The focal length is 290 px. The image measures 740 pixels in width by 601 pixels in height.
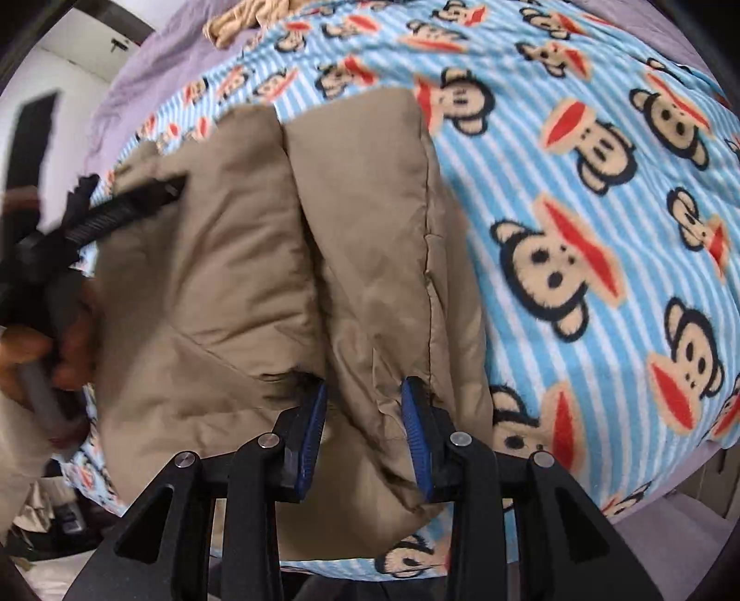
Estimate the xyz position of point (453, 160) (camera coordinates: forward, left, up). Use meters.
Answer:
(0.167, -0.062, 0.107)

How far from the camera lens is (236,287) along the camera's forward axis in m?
0.116

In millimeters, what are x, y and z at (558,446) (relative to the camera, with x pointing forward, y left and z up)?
(113, -104, -69)

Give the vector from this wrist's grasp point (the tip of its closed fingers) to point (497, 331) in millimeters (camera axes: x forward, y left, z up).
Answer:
(15, -74, 28)

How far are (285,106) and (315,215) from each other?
0.229 m

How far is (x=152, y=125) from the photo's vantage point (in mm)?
353

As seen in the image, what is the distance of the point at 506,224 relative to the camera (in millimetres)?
149

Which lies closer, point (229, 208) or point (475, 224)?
point (229, 208)

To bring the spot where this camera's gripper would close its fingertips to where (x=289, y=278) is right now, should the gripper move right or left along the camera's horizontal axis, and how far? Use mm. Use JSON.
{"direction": "left", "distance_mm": 33}

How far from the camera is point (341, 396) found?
0.125m

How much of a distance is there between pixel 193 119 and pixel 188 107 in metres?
0.060

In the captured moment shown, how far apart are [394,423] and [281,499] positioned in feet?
0.205

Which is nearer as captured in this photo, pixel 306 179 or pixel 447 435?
pixel 447 435

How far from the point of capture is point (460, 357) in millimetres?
124

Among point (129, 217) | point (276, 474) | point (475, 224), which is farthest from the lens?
point (475, 224)

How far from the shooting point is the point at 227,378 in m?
0.118

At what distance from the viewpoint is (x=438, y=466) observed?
0.225ft

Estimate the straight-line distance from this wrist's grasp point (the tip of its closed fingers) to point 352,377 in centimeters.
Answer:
1.3

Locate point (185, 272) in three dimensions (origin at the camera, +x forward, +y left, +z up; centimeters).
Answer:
(12.2, 8.9, 2.2)

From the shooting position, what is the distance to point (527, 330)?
13.5 centimetres

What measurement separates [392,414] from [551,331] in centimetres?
9.5

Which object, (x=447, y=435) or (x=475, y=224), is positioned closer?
(x=447, y=435)

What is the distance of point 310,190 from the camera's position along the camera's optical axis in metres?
0.121

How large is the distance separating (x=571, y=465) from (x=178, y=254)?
236 mm

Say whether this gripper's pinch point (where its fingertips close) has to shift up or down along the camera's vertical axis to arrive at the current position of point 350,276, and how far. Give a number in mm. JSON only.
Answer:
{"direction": "up", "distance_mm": 52}

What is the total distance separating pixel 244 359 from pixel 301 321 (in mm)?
30

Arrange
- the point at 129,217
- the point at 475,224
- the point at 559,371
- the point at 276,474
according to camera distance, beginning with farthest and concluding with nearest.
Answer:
the point at 475,224 → the point at 559,371 → the point at 129,217 → the point at 276,474
